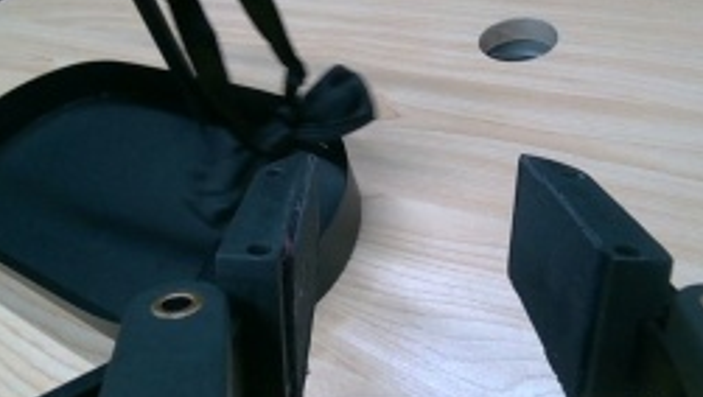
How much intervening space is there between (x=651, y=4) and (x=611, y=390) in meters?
0.376

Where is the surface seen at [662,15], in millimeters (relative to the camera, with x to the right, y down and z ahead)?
(195, -115, 373)

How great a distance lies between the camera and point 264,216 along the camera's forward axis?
0.276 feet

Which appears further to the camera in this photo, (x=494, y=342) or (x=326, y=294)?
(x=326, y=294)

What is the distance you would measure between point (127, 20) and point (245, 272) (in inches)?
20.71

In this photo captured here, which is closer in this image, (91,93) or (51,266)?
(51,266)

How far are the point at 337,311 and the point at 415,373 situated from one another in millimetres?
48

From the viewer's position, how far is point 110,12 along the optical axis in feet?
1.828

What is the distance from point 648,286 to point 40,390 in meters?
0.292

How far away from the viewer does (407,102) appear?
371mm

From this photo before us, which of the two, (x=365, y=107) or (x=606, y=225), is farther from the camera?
(x=365, y=107)

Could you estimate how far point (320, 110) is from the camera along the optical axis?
291mm

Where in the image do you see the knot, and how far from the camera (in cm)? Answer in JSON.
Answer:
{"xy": [323, 110], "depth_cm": 29.1}

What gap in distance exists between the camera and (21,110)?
439 millimetres

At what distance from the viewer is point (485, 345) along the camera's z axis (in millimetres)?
250

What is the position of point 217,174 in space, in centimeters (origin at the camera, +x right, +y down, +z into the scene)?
(-7.9, -1.4, 36.1)

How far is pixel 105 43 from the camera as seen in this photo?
518 mm

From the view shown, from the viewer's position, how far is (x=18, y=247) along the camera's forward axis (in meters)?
0.358
